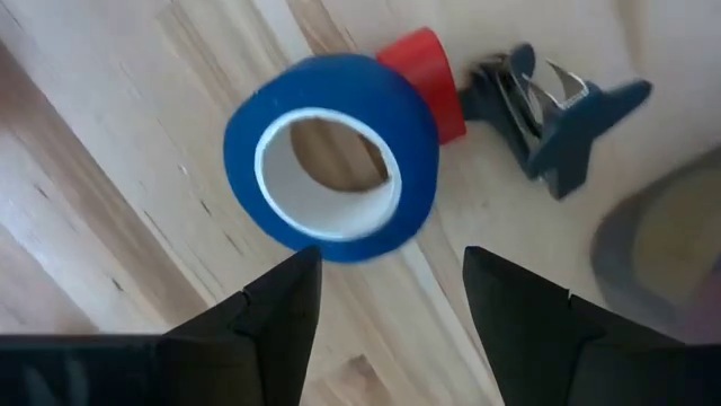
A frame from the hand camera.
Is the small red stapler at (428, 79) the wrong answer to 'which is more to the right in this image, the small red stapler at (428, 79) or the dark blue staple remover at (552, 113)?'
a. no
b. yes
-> b.
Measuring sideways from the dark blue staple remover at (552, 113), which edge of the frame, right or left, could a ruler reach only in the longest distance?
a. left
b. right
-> a.
